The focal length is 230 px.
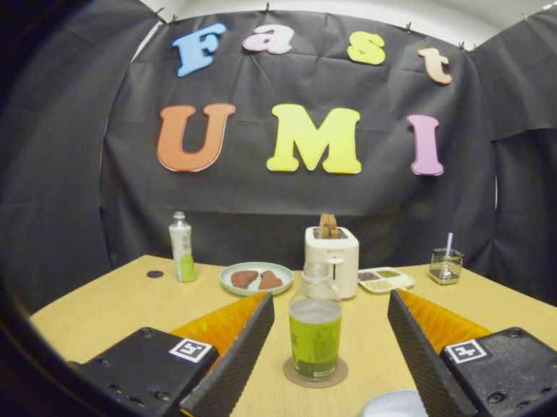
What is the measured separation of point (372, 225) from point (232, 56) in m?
1.002

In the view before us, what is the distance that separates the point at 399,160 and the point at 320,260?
0.578 meters

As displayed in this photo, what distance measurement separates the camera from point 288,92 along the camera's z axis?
792mm

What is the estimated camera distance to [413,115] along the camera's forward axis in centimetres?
77.6

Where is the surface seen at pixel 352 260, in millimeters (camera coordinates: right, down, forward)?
(162, 138, 498)

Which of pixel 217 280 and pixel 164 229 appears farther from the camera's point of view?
pixel 164 229

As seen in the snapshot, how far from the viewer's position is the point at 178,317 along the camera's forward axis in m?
0.406

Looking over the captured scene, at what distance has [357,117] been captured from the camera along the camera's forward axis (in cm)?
78.9

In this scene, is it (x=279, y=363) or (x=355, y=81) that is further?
(x=355, y=81)

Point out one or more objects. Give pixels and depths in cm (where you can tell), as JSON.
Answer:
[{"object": "round coaster", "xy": [317, 382]}, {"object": "pale plate", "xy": [256, 278], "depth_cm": 64.8}, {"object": "wooden table", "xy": [105, 311]}, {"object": "small divided tray", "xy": [385, 279], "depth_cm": 57.8}, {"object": "glass holder", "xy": [446, 265]}, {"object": "small white cup", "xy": [394, 415]}]

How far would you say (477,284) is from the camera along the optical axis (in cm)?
45.3

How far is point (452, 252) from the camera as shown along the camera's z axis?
21.16 inches

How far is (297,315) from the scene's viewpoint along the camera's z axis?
0.744 ft

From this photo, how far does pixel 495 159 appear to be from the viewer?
737 mm

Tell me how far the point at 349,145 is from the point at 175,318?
81.5 cm

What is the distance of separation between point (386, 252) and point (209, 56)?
1212 millimetres

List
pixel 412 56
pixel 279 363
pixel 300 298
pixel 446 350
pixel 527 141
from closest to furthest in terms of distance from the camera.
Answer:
pixel 446 350
pixel 300 298
pixel 279 363
pixel 527 141
pixel 412 56

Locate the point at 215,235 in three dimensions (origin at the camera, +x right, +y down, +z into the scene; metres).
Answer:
(-0.227, 0.109, 0.805)
